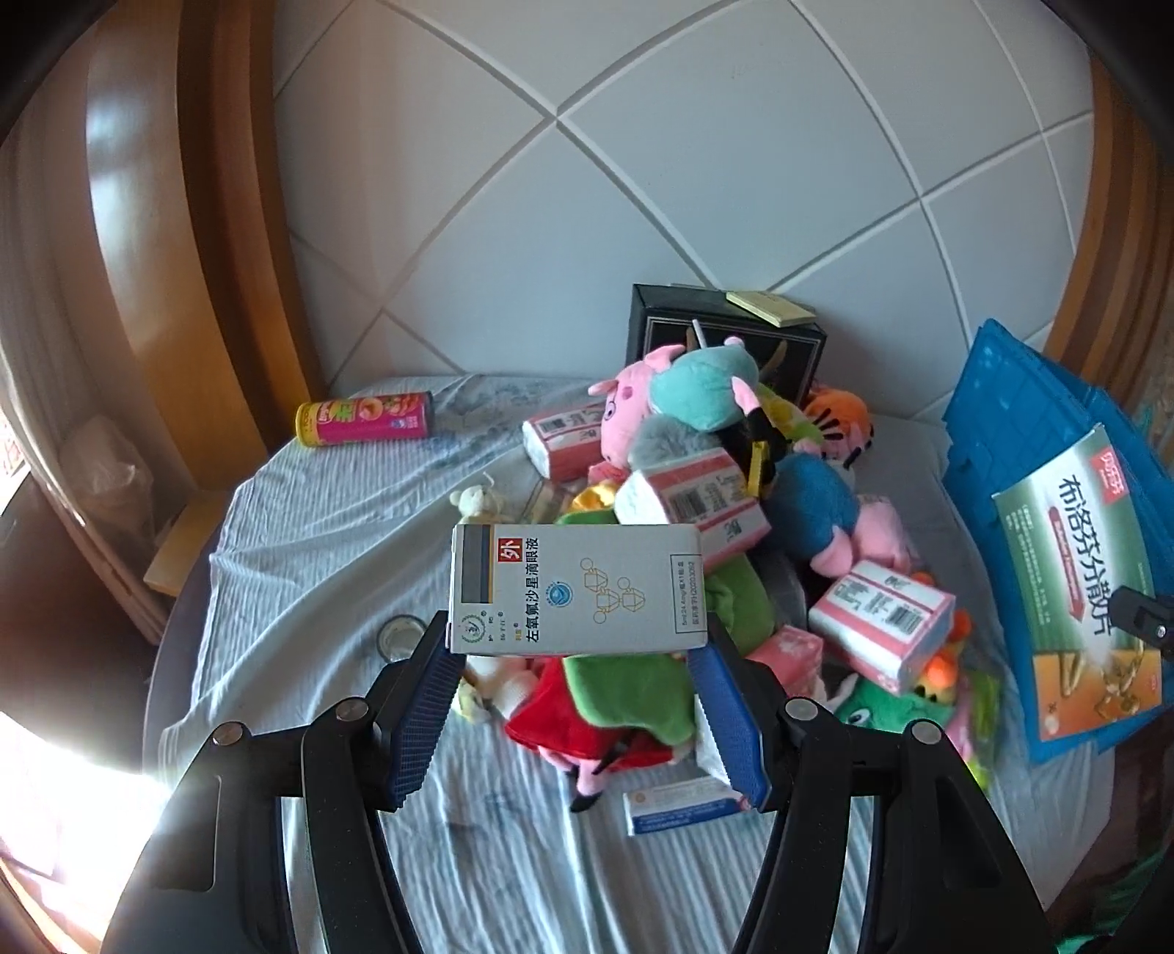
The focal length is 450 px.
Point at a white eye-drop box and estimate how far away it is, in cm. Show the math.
Pixel: (532, 588)
Edge pixels: (451, 589), (703, 591)
Apparent span = √((703 − 451)² + (591 − 589)²) = 252 px
Physical span ≈ 5.9 cm
Distance = focal length × physical span ÷ apparent span = 450 × 5.9 ÷ 252 = 10.5 cm
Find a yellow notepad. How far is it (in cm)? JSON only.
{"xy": [768, 306], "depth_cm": 56.8}
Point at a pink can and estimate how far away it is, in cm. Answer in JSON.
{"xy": [381, 415], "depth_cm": 58.8}
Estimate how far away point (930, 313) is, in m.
0.607
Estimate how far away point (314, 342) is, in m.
0.726
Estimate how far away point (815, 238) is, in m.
0.561
